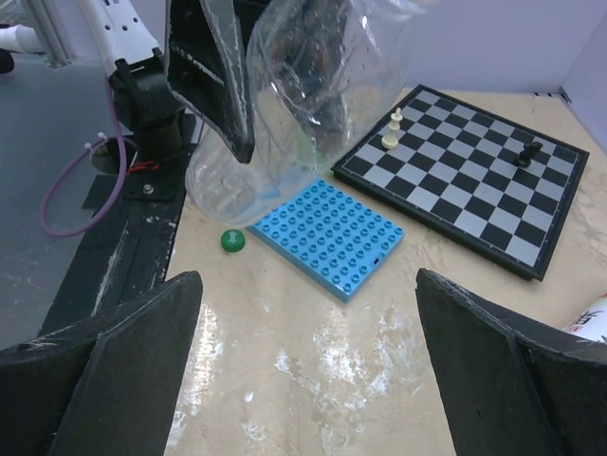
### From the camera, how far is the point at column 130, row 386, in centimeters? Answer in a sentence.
The point at column 130, row 386 is at a depth of 9.2 centimeters.

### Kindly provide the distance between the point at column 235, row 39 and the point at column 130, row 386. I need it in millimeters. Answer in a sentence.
As the crow flies, the point at column 235, row 39 to the point at column 130, row 386 is 144 millimeters.

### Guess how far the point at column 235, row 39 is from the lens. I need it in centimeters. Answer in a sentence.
Looking through the camera, the point at column 235, row 39 is about 16.4 centimeters away.

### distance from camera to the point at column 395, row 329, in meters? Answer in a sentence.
The depth of the point at column 395, row 329 is 0.414 meters.

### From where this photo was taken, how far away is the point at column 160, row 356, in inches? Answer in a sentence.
From the lens, the point at column 160, row 356 is about 4.3 inches away.

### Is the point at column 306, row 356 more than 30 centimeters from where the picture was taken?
yes

